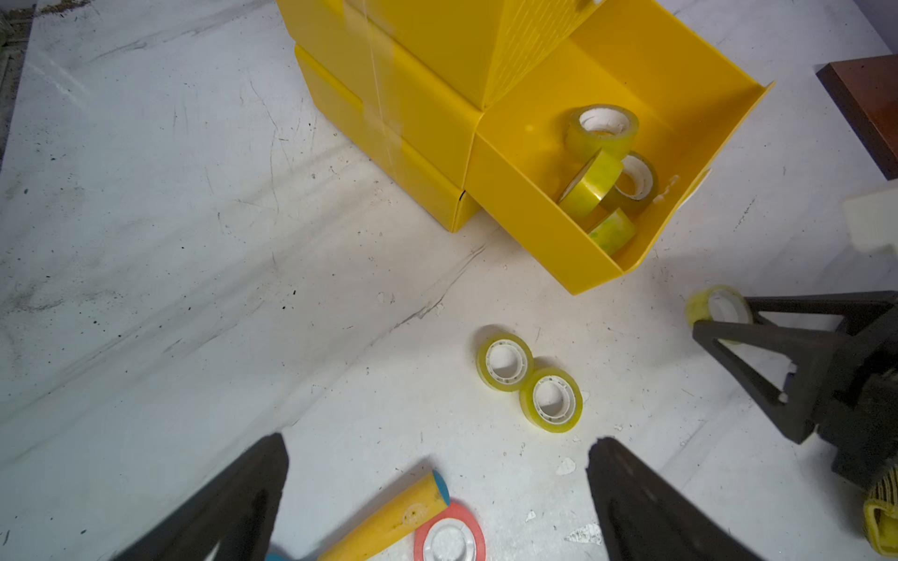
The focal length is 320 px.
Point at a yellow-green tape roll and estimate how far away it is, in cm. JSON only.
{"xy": [550, 390], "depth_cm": 28.1}
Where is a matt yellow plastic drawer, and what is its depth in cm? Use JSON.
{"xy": [634, 61], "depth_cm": 26.4}
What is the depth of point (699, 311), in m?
0.24
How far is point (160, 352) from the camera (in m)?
0.27
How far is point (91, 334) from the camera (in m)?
0.27
